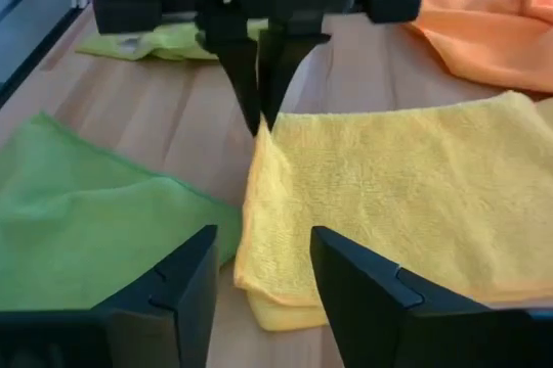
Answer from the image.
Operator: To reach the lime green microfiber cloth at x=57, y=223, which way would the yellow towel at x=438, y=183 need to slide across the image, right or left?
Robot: Left
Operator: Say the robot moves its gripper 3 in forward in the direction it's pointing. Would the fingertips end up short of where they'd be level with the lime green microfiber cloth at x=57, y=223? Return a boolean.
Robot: True
